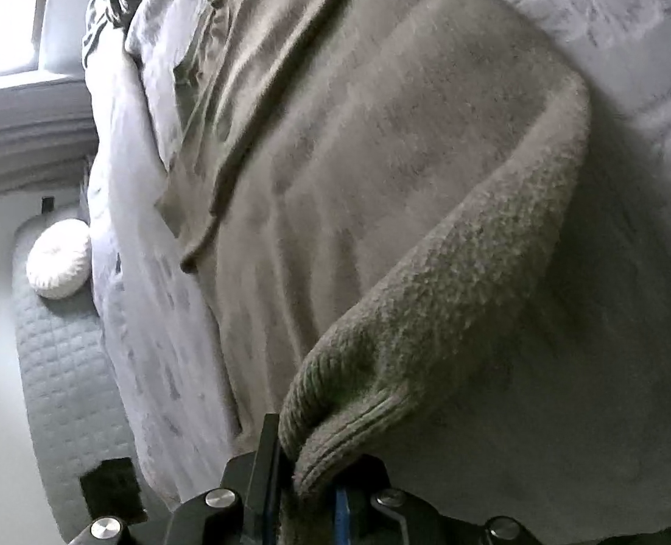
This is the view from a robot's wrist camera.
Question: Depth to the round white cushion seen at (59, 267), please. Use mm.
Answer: 1249

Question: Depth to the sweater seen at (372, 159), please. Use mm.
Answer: 177

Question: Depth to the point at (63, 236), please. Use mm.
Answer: 1331

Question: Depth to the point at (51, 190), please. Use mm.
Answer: 1812

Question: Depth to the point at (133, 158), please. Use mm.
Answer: 597

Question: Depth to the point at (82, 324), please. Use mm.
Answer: 1279

